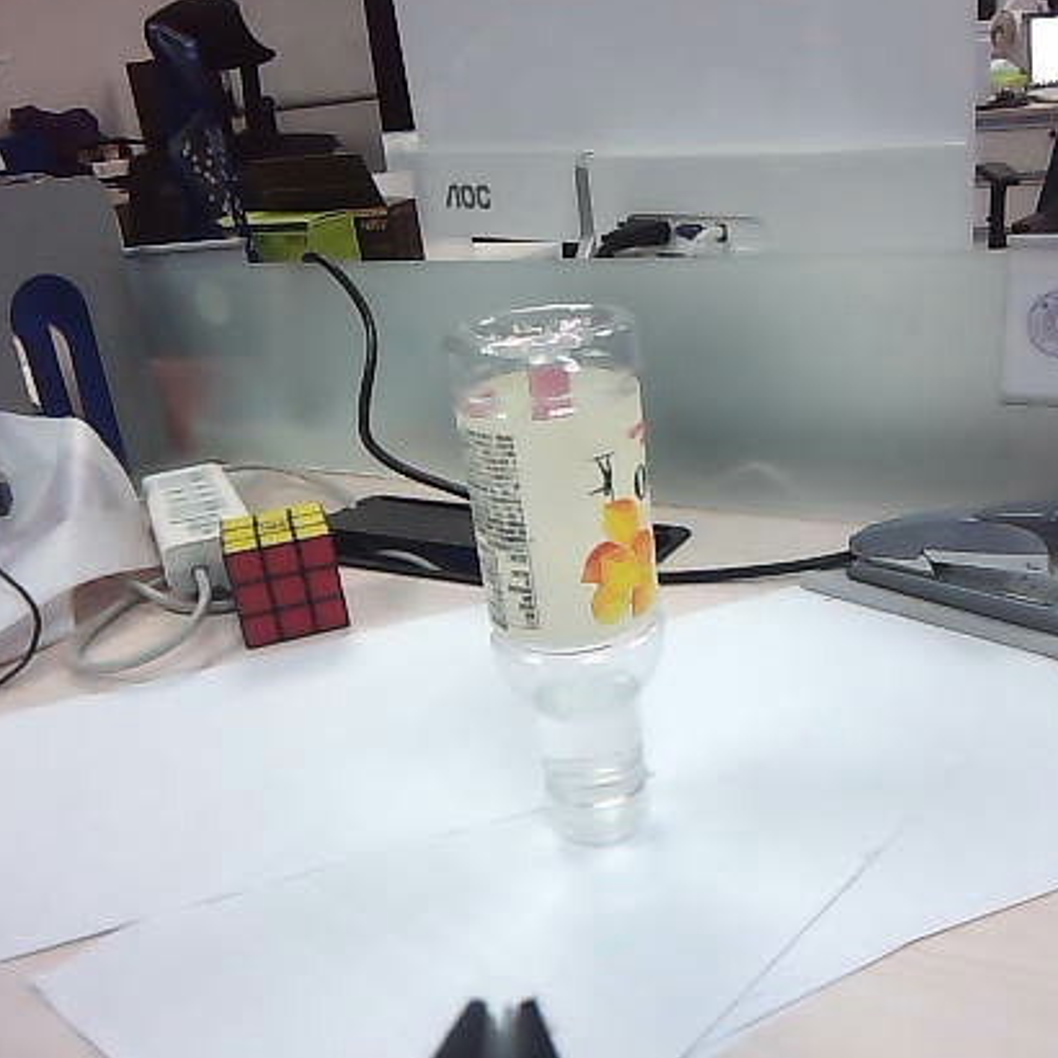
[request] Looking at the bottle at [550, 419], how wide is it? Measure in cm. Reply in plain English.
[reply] roughly 5.8 cm
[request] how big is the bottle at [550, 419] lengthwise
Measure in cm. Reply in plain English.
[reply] 20.3 cm end to end.
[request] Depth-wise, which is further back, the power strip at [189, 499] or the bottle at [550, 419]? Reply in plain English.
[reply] I think the power strip.
